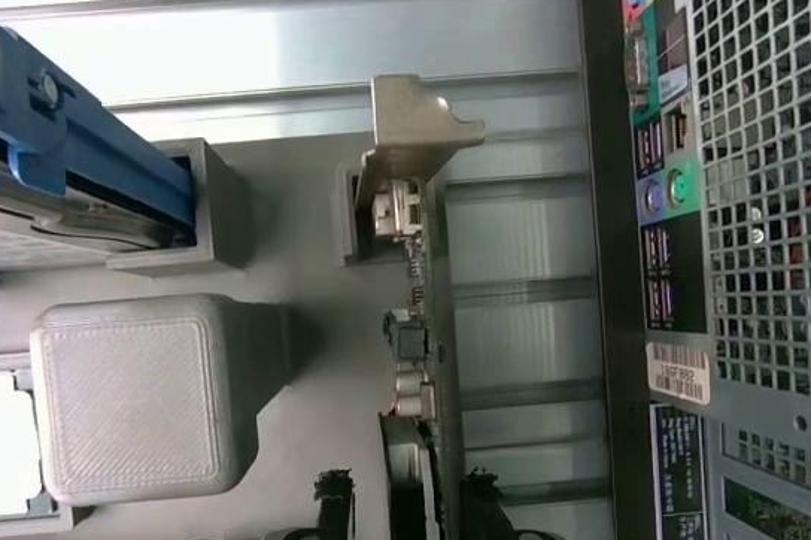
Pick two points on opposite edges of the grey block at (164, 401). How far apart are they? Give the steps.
Physical span: about 2.8 cm
Edges: (155, 296), (173, 497)
Span in pixels = sqrt((173 - 155)^2 + (497 - 296)^2) = 202 px
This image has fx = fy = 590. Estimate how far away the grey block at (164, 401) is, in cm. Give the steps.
Depth = focal length * physical span / span in pixels = 590 * 2.8 / 202 = 8.2 cm
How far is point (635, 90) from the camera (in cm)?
19.9
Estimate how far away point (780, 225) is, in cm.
14.3
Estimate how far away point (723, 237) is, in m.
0.163
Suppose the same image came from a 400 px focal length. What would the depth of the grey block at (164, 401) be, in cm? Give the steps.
Depth = focal length * physical span / span in pixels = 400 * 2.8 / 202 = 5.5 cm
